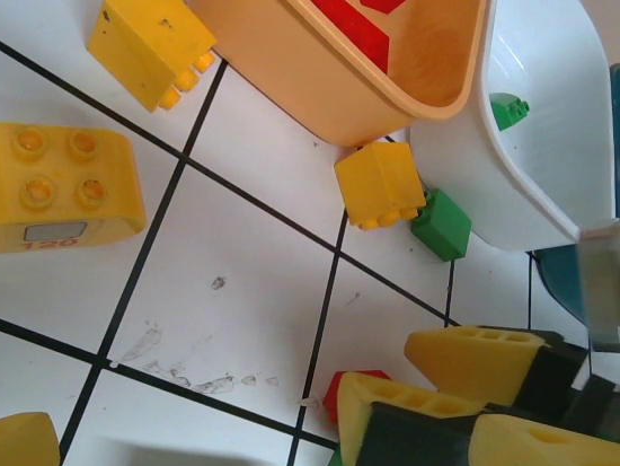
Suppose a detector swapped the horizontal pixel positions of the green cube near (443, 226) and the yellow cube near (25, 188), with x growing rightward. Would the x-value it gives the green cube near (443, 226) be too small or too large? too small
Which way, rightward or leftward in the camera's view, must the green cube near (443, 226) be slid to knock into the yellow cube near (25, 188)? leftward
